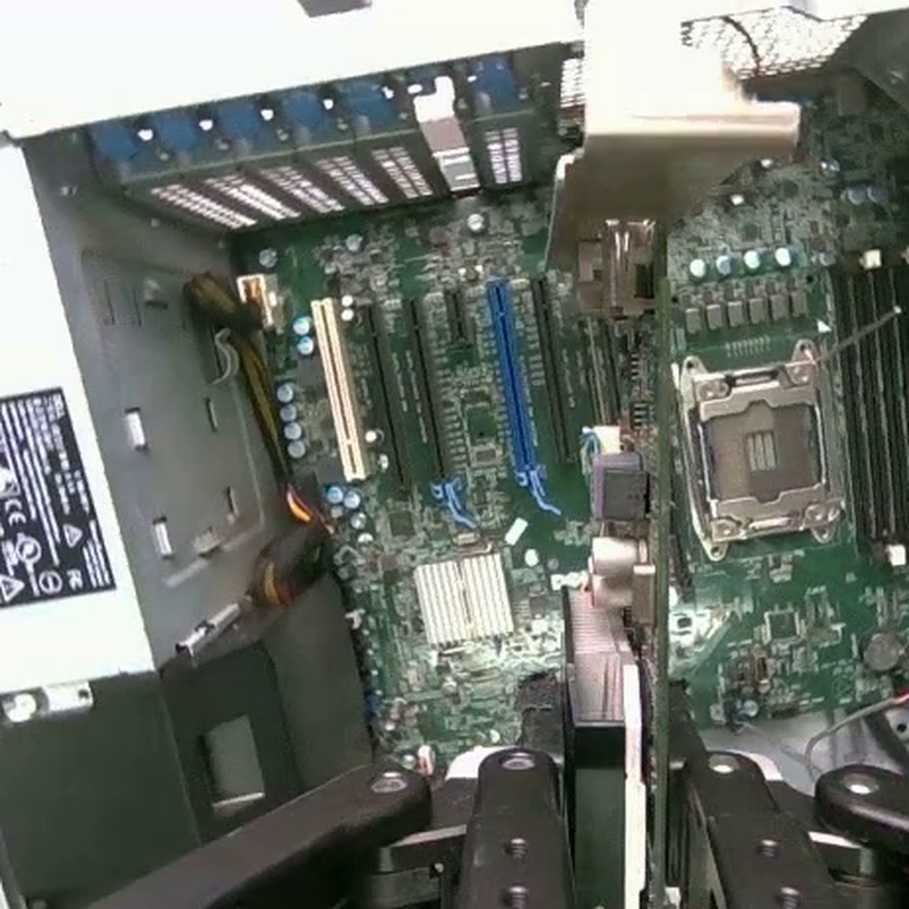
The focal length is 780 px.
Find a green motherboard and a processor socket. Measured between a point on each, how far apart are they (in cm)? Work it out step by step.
Green motherboard: at (471, 382), depth ≈ 37.8 cm
Processor socket: at (760, 449), depth ≈ 38.5 cm
Gap in the image plane ≈ 14.6 cm
Depth gap = 38.5 - 37.8 = 0.7 cm
Total distance = √(gap in the image plane² + depth gap²) = √(14.6² + 0.7²) = 14.6 cm
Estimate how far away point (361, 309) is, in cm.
36.3
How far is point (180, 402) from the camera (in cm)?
29.5
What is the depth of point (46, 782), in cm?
24.9
